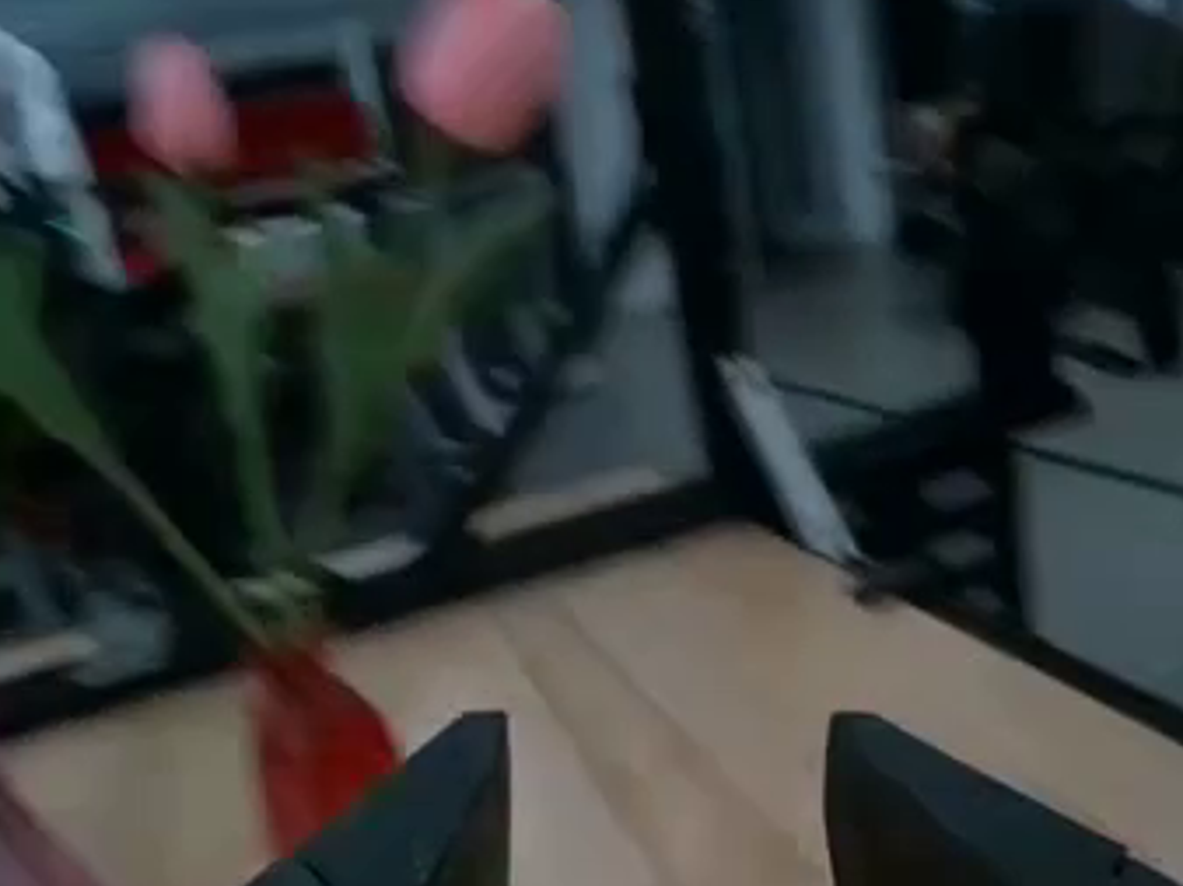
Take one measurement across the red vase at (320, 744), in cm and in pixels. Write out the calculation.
Physical size ≈ 4.9 cm
Edge pixels: (257, 757), (388, 731)
Apparent size = √((388 - 257)² + (757 - 731)²) = 134 px
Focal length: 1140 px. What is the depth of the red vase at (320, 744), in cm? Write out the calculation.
Distance from the camera = focal length × physical size / apparent size = 1140 × 4.9 / 134 = 41.7 cm
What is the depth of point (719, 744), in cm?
50.2
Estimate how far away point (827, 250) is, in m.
5.636
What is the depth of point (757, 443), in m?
0.728
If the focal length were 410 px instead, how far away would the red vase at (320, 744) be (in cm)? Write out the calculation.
Distance from the camera = focal length × physical size / apparent size = 410 × 4.9 / 134 = 15.0 cm
